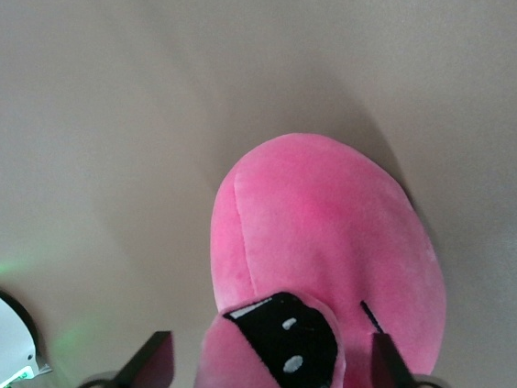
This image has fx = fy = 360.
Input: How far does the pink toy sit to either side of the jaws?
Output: It comes to 2.3 cm to the right.
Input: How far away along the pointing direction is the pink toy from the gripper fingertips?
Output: Close to 0.8 cm.
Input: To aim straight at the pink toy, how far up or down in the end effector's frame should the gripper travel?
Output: Nudge it 5.1 cm up.
